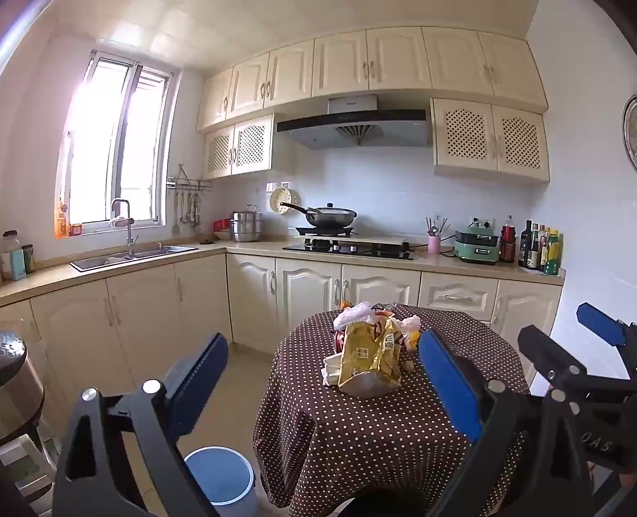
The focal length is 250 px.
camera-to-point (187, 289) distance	1.346 m
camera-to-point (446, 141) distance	1.223 m
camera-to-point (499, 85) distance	0.907 m
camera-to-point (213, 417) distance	1.054 m
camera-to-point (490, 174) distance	1.242 m
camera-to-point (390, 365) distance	0.364 m
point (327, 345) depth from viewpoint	0.563 m
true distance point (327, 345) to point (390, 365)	0.222 m
